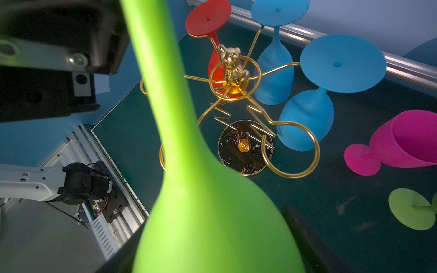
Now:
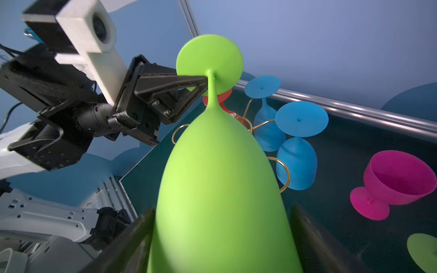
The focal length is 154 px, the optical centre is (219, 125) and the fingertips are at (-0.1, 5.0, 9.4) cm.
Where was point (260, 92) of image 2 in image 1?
[275, 18]
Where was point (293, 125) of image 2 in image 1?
[327, 74]
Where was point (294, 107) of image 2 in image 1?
[330, 44]
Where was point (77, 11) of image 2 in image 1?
out of view
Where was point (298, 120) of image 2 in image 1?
[335, 65]
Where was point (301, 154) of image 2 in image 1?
[317, 112]
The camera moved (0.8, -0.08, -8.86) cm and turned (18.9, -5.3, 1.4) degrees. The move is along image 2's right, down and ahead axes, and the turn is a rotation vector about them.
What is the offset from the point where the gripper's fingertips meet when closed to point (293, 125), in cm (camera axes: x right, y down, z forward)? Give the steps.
Match in image 1: (327, 74)
Lens distortion: small
Without the rotation = (327, 74) rotated by (-18.9, 5.3, -1.4) degrees = (342, 122)
Disparity in x = 342 - 293 = 49 px
Pixels from centre = 342 - 219 = 123 px
Depth = (focal length × move right - pixels from centre × move ahead) / disparity = (154 × 0.8 - 123 × (-8.86)) / 49 = (123.2 - (-1089.78)) / 49 = 1212.98 / 49 = 24.8 cm
Right of the camera = (x - centre x) × depth / focal length = (293 - 219) × 24.8 / 154 = 11.9 cm
Down from the camera = (y - centre y) × depth / focal length = (125 - 125) × 24.8 / 154 = 0.0 cm
From the fingertips = (right, down, depth) - fingertips = (11.9, 0.0, 24.8) - (-0.1, 5.0, 9.4) = (12.0, -5.0, 15.4) cm
Between the fingers? no
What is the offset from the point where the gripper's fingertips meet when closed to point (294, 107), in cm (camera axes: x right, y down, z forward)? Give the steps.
Match in image 1: (330, 44)
Lens distortion: small
Without the rotation = (330, 44) rotated by (-18.9, 5.3, -1.4) degrees = (337, 95)
Disparity in x = 337 - 294 = 43 px
Pixels from centre = 337 - 219 = 118 px
Depth = (focal length × move right - pixels from centre × move ahead) / disparity = (154 × 0.8 - 118 × (-8.86)) / 43 = (123.2 - (-1045.48)) / 43 = 1168.68 / 43 = 27.2 cm
Right of the camera ≈ 13.1 cm
Down from the camera ≈ -3.0 cm
From the fingertips = (right, down, depth) - fingertips = (13.1, -3.0, 27.2) - (-0.1, 5.0, 9.4) = (13.2, -8.0, 17.8) cm
Between the fingers? no
